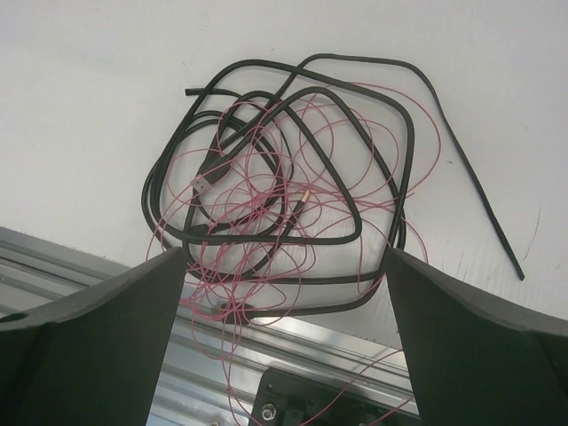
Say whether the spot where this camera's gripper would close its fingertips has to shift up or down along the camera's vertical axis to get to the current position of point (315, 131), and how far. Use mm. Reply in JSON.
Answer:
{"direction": "up", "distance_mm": 103}

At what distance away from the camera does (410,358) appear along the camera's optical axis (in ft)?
0.397

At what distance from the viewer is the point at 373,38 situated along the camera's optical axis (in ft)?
1.140

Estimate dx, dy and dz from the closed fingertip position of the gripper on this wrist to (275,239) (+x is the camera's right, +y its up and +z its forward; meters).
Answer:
(-0.008, -0.002, 0.175)

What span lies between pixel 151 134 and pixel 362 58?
23.2 cm

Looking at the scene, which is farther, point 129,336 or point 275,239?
point 275,239

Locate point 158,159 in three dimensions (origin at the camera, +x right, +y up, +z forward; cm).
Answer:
(-13.2, 6.1, 36.0)

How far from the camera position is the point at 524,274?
11.96 inches

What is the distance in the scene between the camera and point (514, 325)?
0.229 feet

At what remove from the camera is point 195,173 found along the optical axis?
1.170 feet

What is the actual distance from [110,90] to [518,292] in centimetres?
45.8

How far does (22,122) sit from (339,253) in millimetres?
386

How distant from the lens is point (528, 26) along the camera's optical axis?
328mm

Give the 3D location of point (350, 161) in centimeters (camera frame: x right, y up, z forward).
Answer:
(6.3, 5.5, 33.6)

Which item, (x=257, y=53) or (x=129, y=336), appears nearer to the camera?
(x=129, y=336)

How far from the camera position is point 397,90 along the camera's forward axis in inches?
13.32

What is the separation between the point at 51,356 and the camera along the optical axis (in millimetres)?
67

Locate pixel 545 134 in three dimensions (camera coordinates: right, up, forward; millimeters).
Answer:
(239, 77, 315)

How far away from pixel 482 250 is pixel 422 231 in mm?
54

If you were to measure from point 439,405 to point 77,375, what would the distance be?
3.71 inches

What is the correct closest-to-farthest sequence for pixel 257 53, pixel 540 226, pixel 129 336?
pixel 129 336 < pixel 540 226 < pixel 257 53

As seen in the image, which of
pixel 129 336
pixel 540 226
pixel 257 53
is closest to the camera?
pixel 129 336

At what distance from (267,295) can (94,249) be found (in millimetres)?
191

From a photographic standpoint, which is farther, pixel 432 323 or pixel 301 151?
pixel 301 151

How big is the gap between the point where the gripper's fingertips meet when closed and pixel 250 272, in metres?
0.181

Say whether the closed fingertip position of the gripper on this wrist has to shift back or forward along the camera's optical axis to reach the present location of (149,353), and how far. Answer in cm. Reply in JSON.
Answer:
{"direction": "back", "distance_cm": 3.5}

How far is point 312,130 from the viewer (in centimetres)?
34.4
